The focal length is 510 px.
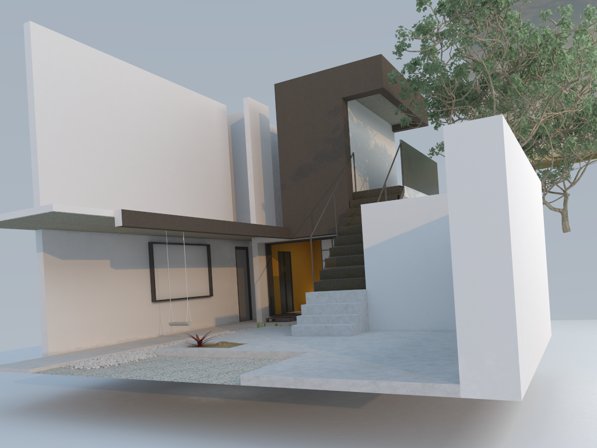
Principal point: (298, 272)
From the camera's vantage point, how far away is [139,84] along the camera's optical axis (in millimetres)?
11064

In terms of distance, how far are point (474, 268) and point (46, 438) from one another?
17.6 feet

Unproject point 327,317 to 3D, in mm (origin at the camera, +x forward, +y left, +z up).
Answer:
(8913, -510, -768)

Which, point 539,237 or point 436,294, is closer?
point 539,237

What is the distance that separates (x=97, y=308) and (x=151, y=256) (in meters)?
1.71

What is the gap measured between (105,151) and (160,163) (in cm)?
152

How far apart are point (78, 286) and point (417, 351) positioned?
6.32 metres

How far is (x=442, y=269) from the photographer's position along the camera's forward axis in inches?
334

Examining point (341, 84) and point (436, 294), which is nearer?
point (436, 294)

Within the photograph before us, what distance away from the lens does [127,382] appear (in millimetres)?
9673

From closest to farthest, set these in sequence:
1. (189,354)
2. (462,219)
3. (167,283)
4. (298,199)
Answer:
(462,219) → (189,354) → (167,283) → (298,199)

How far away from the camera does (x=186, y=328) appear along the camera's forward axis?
1190 cm

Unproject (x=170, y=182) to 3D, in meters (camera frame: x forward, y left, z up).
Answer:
(11.72, 2.91, 2.06)

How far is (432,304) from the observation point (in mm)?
8582

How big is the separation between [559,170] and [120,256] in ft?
45.0

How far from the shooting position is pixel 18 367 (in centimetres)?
770

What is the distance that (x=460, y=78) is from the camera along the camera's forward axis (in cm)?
899

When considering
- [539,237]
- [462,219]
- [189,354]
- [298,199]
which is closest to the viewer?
[462,219]

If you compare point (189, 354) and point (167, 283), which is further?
point (167, 283)

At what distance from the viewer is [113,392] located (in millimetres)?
8825

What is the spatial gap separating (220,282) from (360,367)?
8021mm

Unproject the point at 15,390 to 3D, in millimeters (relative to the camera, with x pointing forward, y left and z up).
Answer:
(9618, 5289, -2201)

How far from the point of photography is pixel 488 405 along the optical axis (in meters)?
6.52
